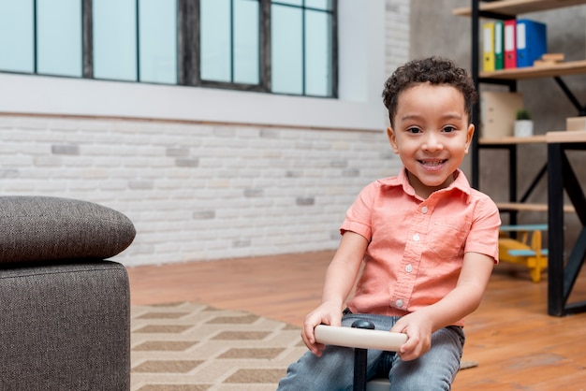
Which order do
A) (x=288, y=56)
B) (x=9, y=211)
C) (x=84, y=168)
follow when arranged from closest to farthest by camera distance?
(x=9, y=211) → (x=84, y=168) → (x=288, y=56)

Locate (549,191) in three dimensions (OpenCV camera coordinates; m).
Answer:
(0.84, -0.01, 2.52)

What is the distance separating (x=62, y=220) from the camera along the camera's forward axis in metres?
1.23

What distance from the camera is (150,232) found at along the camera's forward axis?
3924 mm

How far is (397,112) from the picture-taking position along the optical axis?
1.21m

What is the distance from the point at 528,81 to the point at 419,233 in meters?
3.50

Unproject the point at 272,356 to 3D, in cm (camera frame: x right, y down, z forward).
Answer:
(-5, 42, 202)

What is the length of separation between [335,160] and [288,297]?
1.83 meters

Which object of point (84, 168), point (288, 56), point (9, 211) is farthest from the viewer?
point (288, 56)

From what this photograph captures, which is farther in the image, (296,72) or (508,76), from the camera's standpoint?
(296,72)

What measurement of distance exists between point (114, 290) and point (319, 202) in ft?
11.0

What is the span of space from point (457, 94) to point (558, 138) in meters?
1.43

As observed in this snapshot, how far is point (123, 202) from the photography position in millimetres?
3820

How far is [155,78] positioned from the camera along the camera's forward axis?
404 centimetres

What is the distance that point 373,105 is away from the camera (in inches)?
190

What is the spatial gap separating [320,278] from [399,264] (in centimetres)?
233

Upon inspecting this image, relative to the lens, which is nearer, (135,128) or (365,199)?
(365,199)

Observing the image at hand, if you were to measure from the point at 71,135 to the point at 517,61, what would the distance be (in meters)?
2.19

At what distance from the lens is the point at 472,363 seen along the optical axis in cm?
192

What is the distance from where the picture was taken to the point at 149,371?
188 cm

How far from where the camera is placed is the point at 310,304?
2811 mm

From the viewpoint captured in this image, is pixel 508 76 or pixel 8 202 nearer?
pixel 8 202

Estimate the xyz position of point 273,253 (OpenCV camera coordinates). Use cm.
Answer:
(-11, 33, 443)
